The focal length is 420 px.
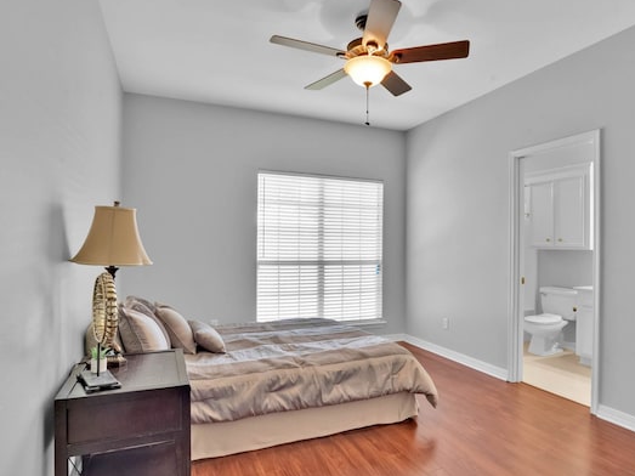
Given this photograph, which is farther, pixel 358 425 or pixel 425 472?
pixel 358 425

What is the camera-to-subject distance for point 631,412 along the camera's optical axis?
2829mm

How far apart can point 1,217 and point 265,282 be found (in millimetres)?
3672

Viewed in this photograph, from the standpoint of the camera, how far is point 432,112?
4795mm

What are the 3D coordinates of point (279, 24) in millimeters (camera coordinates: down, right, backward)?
(-1513, -263, -3014)

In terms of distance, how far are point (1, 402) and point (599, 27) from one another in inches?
152

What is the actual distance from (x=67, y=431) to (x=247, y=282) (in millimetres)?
3155

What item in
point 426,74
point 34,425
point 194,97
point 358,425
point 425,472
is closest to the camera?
point 34,425

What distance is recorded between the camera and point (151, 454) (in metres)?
2.44

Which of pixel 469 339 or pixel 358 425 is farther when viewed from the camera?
pixel 469 339

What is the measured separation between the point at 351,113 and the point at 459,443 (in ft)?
11.7

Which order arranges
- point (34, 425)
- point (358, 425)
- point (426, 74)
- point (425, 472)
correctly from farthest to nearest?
point (426, 74), point (358, 425), point (425, 472), point (34, 425)

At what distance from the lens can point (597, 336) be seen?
306 cm

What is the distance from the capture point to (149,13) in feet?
9.65

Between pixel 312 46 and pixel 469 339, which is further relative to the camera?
pixel 469 339

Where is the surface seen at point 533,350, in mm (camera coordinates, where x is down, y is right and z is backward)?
(1350, 2597, -4881)

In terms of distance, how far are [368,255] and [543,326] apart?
2.21 m

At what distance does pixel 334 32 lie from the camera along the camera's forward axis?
10.1ft

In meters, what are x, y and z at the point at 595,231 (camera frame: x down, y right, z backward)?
(-0.05, 2.14, -3.11)

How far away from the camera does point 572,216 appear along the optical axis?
15.9 feet

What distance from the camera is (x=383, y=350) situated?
10.1ft

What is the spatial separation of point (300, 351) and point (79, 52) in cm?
225

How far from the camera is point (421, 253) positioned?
5223 millimetres
